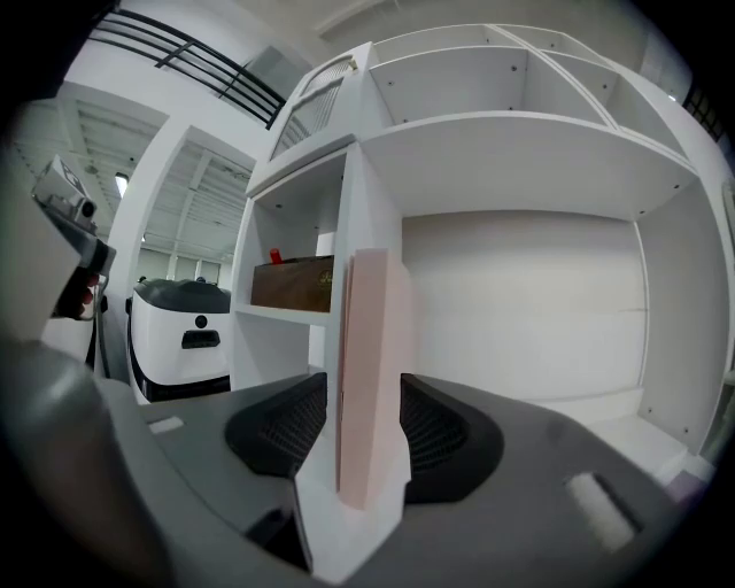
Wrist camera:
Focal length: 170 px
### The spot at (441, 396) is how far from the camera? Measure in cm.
I'd say 6.4 centimeters.

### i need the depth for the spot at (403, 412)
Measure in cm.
9.0 centimeters, roughly.

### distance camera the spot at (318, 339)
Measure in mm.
That's 512 millimeters.

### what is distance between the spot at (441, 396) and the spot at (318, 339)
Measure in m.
Roughly 0.494 meters in a straight line.

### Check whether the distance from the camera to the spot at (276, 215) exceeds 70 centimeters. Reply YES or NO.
NO

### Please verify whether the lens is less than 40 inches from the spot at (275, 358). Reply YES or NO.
YES

